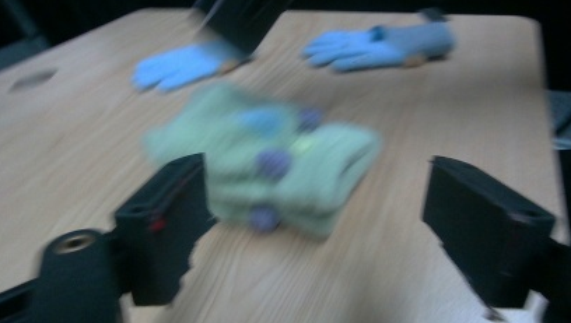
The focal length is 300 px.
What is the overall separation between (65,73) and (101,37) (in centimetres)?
12.6

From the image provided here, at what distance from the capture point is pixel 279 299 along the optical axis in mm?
132

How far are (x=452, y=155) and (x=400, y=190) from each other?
0.148 ft

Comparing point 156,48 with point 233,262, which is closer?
point 233,262

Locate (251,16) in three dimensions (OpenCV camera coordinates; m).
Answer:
(-0.015, -0.062, 0.130)

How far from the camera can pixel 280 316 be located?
0.416 ft

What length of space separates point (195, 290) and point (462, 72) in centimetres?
26.5

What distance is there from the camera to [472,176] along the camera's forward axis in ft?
0.260

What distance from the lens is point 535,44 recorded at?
0.920 ft

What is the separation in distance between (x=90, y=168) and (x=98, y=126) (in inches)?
2.34

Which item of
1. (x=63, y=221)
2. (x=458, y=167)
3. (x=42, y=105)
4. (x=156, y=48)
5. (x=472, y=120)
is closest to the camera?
(x=458, y=167)

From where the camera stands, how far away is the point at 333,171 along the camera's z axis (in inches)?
5.74

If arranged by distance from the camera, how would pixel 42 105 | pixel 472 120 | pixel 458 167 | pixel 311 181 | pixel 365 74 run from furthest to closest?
pixel 42 105 → pixel 365 74 → pixel 472 120 → pixel 311 181 → pixel 458 167

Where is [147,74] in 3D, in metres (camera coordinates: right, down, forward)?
(-0.142, -0.090, 0.313)

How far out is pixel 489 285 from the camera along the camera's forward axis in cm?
6.9

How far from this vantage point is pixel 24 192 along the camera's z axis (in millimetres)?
212

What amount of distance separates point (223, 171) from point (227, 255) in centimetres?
4.2

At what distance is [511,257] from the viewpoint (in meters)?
0.063

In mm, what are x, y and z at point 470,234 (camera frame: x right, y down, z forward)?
(46, 18, 74)

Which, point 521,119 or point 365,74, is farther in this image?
point 365,74

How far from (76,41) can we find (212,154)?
46.5 centimetres

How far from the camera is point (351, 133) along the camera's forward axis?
6.20 inches
